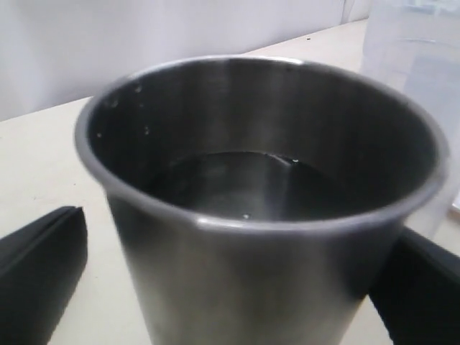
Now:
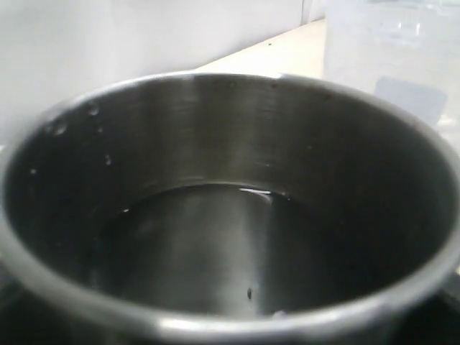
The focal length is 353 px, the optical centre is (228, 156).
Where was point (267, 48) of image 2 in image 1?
[305, 42]
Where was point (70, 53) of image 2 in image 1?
[123, 28]
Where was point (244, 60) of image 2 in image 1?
[281, 51]
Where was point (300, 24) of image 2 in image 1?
[340, 22]
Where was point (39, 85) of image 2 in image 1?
[94, 54]
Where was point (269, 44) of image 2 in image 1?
[308, 38]
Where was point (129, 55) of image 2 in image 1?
[175, 36]
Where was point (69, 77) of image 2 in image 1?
[120, 51]
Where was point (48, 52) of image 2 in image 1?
[105, 24]
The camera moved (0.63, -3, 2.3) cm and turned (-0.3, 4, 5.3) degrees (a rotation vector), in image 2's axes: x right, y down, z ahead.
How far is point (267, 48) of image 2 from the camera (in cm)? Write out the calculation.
In image 1: (305, 42)
Lens distortion: small
With the camera's turn undone = (305, 42) rotated by (0.3, -4, -5.3) degrees = (269, 36)
Shift in y = 36 − 48 = -12 px
Pixels from centre = 36 − 156 = -120 px
Depth = (focal length × move down − pixels from centre × move ahead) / shift = (353 × (-3) − (-120) × 2.3) / (-12) = (-1059 − (-276)) / (-12) = -783 / (-12) = 65.2 cm
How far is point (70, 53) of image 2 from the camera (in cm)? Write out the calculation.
In image 1: (123, 28)
Lens distortion: small
With the camera's turn undone = (123, 28) rotated by (0.3, -4, -5.3) degrees = (83, 34)
Shift in y = 34 − 53 = -19 px
Pixels from centre = 34 − 156 = -122 px
Depth = (focal length × move down − pixels from centre × move ahead) / shift = (353 × (-3) − (-122) × 2.3) / (-19) = (-1059 − (-280.6)) / (-19) = -778.4 / (-19) = 41.0 cm
